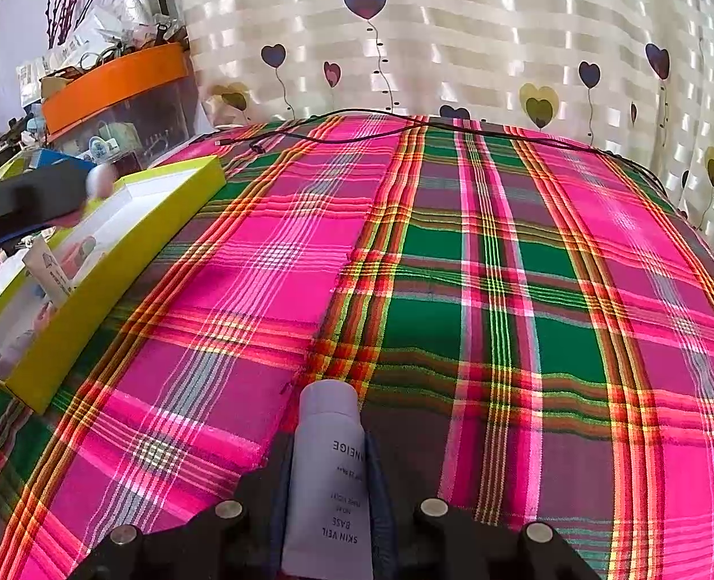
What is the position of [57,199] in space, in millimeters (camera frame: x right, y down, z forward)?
(-92, -35, 79)

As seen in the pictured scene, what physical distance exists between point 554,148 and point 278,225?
1.293ft

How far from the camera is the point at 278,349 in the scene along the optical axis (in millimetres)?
162

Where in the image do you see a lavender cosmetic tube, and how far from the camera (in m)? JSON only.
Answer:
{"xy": [329, 487], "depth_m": 0.089}

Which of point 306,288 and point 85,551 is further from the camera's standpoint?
point 306,288

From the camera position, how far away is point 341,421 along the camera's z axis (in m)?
0.109

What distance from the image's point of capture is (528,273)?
195mm

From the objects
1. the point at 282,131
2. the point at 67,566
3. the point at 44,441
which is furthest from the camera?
the point at 282,131

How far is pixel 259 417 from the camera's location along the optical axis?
0.442ft

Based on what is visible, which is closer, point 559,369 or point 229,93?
point 559,369

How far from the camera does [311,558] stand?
0.238ft

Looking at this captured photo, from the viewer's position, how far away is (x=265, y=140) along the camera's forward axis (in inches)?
18.57

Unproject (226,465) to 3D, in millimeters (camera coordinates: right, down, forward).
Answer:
(-51, 68, 118)

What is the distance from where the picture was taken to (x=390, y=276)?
19.7 centimetres

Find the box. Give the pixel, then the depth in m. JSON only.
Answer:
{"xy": [118, 276], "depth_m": 0.207}

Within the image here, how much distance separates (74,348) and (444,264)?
0.238m

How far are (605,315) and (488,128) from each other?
390 millimetres

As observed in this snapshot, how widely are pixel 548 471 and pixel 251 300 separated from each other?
17.1cm

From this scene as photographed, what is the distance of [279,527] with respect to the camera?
0.068 metres

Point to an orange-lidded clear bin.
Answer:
[118,99]
